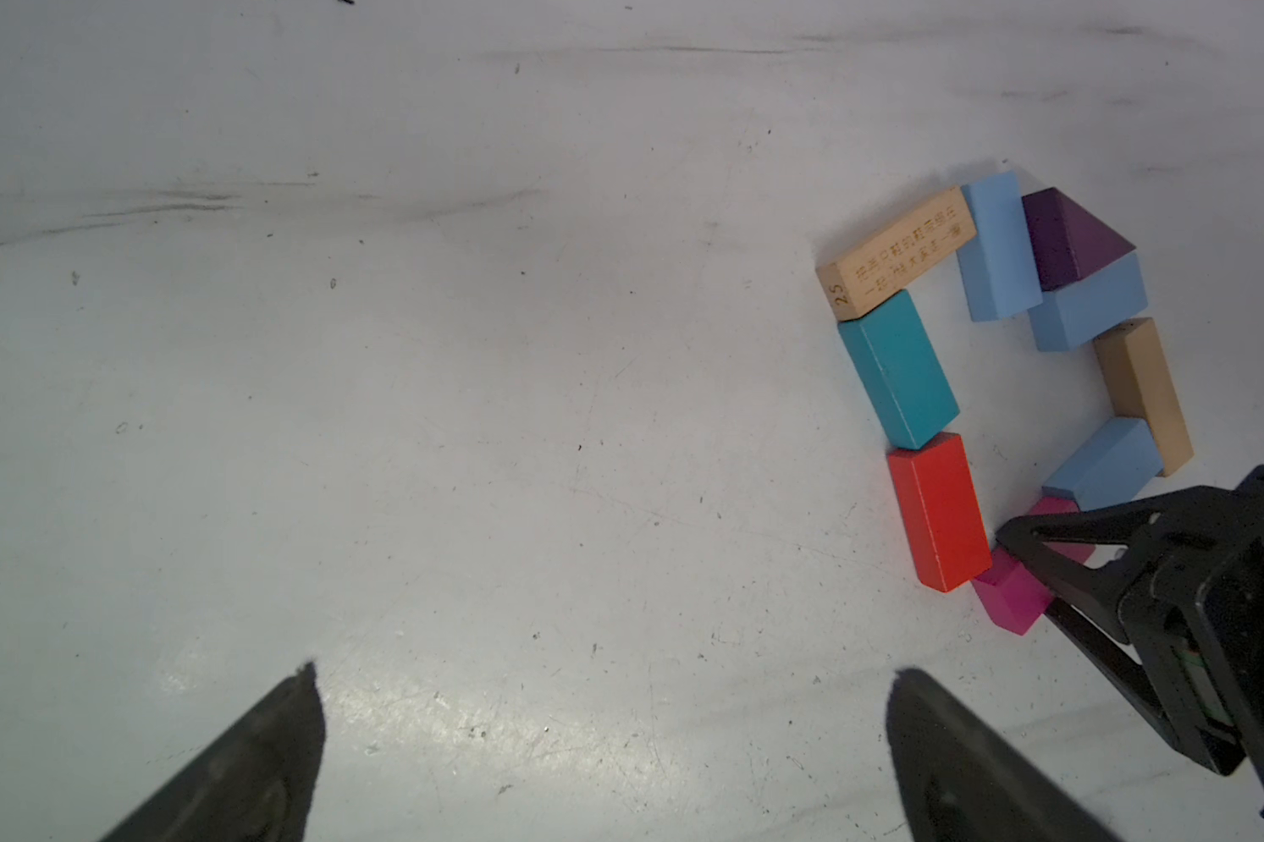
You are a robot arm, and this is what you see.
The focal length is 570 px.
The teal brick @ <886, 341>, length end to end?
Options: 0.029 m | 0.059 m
0.059 m
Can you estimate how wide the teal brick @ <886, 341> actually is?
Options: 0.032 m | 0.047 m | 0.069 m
0.032 m
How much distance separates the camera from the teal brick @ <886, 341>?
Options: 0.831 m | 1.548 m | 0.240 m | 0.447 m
0.240 m
